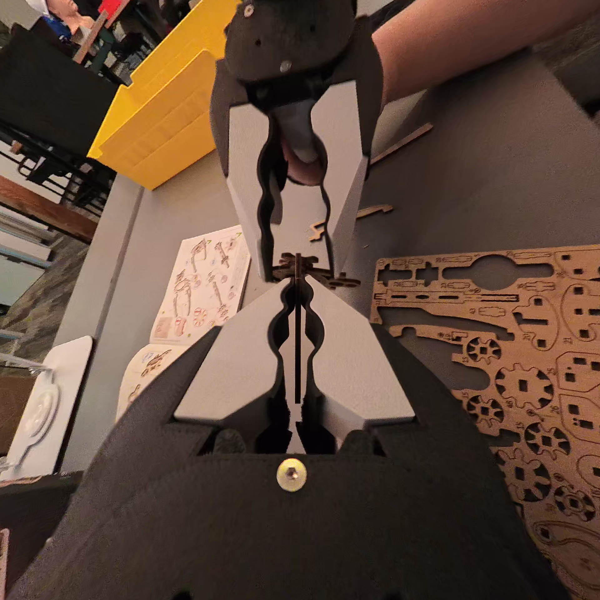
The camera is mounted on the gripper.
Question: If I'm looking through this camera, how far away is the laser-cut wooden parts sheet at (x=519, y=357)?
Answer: 139 mm

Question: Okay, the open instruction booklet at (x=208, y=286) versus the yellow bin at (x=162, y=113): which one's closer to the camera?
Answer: the open instruction booklet

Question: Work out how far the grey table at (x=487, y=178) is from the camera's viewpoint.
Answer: 184 mm

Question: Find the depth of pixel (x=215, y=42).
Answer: 444 mm

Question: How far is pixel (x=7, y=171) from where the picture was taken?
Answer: 3391 mm

